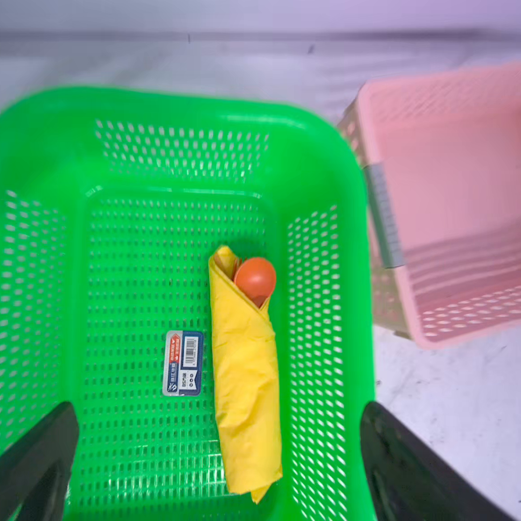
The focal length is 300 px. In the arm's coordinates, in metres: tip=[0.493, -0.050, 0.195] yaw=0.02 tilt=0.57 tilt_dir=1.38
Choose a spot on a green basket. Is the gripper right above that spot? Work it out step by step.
Green basket: pixel (115, 182)
Where the gripper would land: (191, 326)
Gap right in the picture ≈ -0.073 m
Gap up in the picture ≈ 0.125 m
Picture right, in the arm's axes = (cos(yaw), sin(yaw)) = (cos(0.02), sin(0.02)) = (1.000, 0.020)
Picture up, in the arm's axes = (-sin(yaw), cos(yaw)) = (-0.020, 1.000)
Move = gap right × picture right + gap up × picture up = -0.073 × (1.000, 0.020) + 0.125 × (-0.020, 1.000) = (-0.075, 0.124) m
Goal = tip + move = (0.493, -0.050) + (-0.075, 0.124) = (0.418, 0.074) m
Length of the move = √((-0.075)² + 0.124²) = 0.145 m
Lined up (within 0.02 m)? 0.145 ≥ 0.02, so no
